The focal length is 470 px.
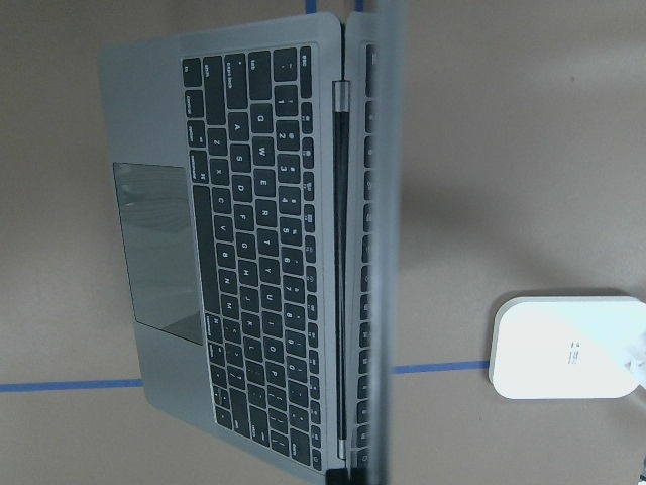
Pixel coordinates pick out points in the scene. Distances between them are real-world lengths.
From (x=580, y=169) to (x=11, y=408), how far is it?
668mm

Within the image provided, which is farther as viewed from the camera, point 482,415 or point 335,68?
point 482,415

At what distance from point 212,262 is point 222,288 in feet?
0.061

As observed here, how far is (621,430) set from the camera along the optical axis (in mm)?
571

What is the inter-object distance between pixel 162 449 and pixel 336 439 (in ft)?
1.112

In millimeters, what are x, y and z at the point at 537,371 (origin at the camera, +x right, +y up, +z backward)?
(239, -141, -521)

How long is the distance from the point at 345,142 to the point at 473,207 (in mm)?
274

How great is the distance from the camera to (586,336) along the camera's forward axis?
507 millimetres

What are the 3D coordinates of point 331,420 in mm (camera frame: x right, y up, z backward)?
(5, -112, -297)

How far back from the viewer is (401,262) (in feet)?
1.610

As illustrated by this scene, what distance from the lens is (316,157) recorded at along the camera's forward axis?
0.250 meters

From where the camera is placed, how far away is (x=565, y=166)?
47.1cm

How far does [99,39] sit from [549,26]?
412 mm

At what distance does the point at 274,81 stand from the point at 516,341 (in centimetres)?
40.1

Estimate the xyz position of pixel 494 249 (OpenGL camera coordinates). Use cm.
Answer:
(18.0, -0.5, -49.3)

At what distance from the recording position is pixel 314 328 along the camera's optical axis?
282mm

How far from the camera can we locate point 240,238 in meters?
0.291

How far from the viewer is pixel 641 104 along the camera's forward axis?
0.456 meters

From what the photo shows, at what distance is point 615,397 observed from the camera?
1.753 feet

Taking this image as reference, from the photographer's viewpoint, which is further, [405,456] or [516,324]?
[405,456]

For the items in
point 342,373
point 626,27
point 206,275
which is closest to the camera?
point 342,373

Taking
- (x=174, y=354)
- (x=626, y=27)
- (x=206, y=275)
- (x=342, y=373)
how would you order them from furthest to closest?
(x=626, y=27) → (x=174, y=354) → (x=206, y=275) → (x=342, y=373)
